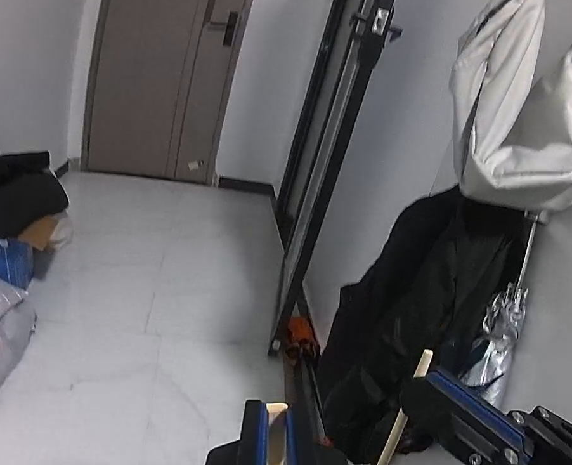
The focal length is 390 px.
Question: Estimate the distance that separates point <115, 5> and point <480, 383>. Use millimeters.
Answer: Approximately 2465 millimeters.

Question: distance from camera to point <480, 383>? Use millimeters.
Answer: Approximately 405 millimeters.

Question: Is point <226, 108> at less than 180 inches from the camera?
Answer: Yep.

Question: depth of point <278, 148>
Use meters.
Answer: Approximately 2.429 meters.

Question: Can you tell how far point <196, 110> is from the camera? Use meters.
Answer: Approximately 2.262 meters.

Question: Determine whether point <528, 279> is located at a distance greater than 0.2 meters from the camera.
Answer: Yep.

